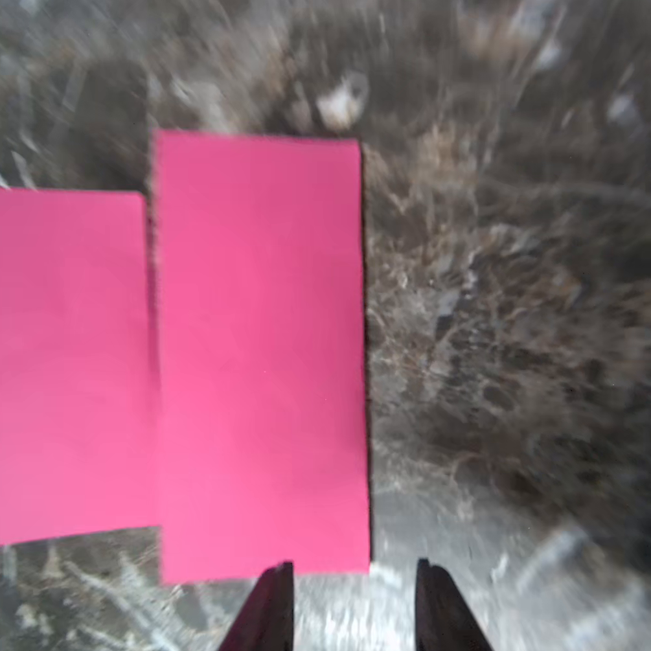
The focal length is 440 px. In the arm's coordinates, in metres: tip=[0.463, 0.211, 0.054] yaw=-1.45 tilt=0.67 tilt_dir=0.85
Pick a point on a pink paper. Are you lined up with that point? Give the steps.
Pink paper: at (222, 363)
Where the gripper would land if lowered vertically: (411, 521)
Gap right in the image ≈ -0.053 m
Gap up in the image ≈ 0.043 m
Image right, in the arm's axes = (cos(yaw), sin(yaw)) = (cos(-1.45), sin(-1.45)) = (0.121, -0.993)
Image up, in the arm's axes = (-sin(yaw), cos(yaw)) = (0.993, 0.121)
Move = gap right × image right + gap up × image up = -0.053 × (0.121, -0.993) + 0.043 × (0.993, 0.121) = (0.036, 0.058) m
Target = tip + move = (0.463, 0.211) + (0.036, 0.058) = (0.499, 0.269) m
Distance to move = √(0.036² + 0.058²) = 0.068 m
Lined up (within 0.02 m)? 0.068 ≥ 0.02, so no
